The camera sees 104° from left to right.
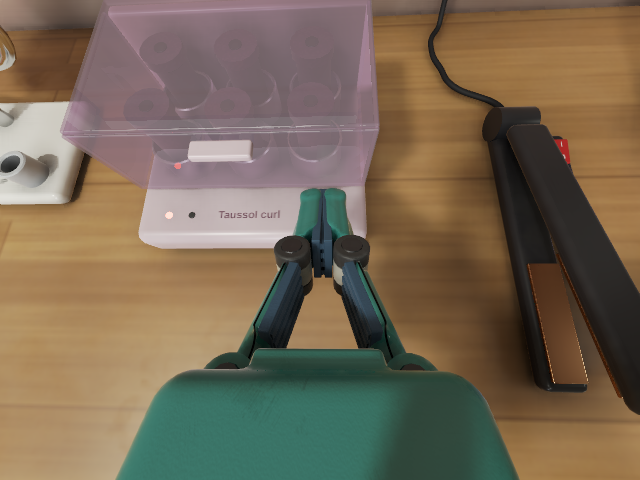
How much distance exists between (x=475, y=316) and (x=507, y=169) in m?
0.14

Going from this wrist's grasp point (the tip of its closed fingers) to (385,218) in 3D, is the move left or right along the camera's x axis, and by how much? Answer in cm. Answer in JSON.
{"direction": "right", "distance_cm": 6.3}

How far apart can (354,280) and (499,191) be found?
23.3 cm

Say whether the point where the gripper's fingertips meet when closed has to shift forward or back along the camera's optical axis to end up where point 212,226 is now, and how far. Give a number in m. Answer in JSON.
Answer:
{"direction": "forward", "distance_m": 0.077}

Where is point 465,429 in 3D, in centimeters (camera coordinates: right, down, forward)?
(2.6, 3.4, 4.5)

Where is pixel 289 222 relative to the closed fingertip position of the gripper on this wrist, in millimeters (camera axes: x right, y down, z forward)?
(-27, -4, 75)

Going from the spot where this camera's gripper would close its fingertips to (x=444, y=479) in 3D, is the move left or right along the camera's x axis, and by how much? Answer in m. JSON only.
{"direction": "right", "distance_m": 0.018}

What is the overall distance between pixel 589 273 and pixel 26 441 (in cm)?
45.0

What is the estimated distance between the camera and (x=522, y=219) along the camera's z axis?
0.23 metres

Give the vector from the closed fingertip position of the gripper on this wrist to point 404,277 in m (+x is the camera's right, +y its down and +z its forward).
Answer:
(0.077, 0.045, 0.099)

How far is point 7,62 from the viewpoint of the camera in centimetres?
20.9

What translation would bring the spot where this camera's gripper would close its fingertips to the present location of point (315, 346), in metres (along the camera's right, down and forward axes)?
(-0.006, 0.104, 0.086)

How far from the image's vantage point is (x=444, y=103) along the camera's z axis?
285 millimetres

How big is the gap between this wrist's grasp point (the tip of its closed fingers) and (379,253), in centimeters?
12.2

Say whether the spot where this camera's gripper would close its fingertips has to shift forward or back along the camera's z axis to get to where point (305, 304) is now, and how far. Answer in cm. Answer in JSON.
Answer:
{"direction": "forward", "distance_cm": 9.6}

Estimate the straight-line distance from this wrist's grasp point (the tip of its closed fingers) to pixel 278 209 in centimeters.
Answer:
8.9

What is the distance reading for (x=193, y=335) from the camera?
0.750 feet

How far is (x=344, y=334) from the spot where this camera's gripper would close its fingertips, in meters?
0.13

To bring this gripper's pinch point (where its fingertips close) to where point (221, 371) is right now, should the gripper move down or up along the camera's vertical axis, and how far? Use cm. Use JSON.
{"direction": "down", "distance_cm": 4.0}

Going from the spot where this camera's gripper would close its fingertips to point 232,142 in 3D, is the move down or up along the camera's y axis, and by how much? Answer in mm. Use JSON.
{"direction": "up", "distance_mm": 50}
